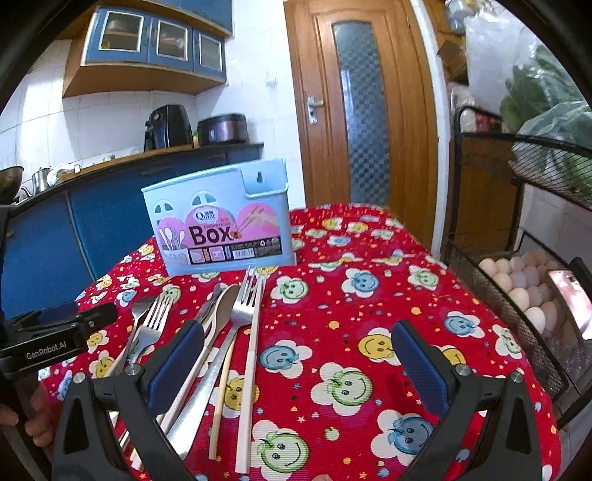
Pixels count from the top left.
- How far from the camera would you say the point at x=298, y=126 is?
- 124.5cm.
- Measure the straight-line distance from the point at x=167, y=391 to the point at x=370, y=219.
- 41.7cm.
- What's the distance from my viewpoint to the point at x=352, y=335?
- 16.9cm.
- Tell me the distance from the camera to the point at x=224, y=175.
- 23.0cm.
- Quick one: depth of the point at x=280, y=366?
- 15.0cm.
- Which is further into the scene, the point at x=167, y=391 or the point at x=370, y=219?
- The point at x=370, y=219.
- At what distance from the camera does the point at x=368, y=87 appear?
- 102.0cm.
